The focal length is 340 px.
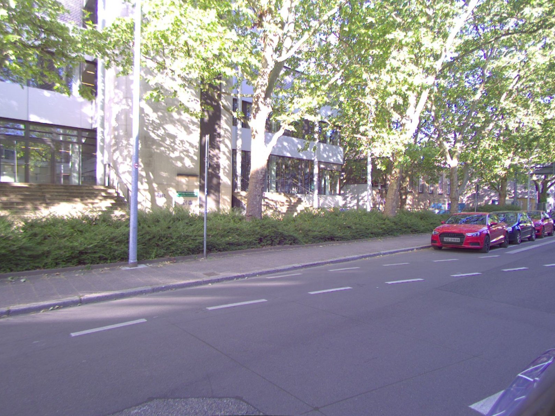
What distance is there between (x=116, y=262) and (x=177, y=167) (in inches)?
406

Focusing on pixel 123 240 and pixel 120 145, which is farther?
pixel 120 145

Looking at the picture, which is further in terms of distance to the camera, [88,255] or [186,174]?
[186,174]

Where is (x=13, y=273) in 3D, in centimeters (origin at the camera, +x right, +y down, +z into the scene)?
(-510, 122, 632)

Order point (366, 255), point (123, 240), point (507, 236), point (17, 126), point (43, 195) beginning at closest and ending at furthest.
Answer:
point (123, 240), point (366, 255), point (43, 195), point (507, 236), point (17, 126)

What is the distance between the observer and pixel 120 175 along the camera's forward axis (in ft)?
52.6

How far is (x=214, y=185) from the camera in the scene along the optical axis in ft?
62.2

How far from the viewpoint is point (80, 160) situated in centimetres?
1937

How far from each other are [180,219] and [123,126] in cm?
859

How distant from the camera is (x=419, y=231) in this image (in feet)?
60.3

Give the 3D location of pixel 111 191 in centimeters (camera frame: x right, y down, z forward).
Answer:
(-775, -75, 1551)

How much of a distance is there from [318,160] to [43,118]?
2249cm

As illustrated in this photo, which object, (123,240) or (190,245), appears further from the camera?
(190,245)

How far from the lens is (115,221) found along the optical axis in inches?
353

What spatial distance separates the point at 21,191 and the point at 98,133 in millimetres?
4198

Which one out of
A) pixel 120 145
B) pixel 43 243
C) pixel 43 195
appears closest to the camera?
pixel 43 243

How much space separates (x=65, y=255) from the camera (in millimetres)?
7022

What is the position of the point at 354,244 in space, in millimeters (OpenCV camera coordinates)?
(2853, 1312, 13140)

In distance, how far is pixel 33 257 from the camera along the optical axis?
675cm

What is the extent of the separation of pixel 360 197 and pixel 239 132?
26579mm

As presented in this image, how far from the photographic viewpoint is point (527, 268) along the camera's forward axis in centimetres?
895

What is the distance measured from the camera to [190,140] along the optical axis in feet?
58.5

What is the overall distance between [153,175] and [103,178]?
7.52 feet
